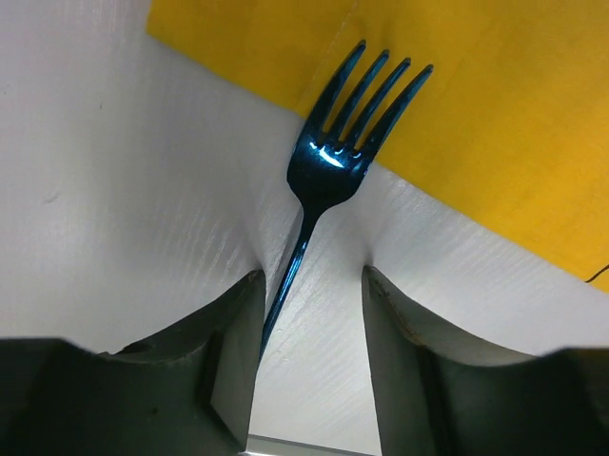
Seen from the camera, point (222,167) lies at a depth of 10.9 centimetres.
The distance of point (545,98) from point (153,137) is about 10.4 centimetres.
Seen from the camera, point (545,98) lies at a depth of 9.4 centimetres.
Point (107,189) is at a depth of 11.4 centimetres.
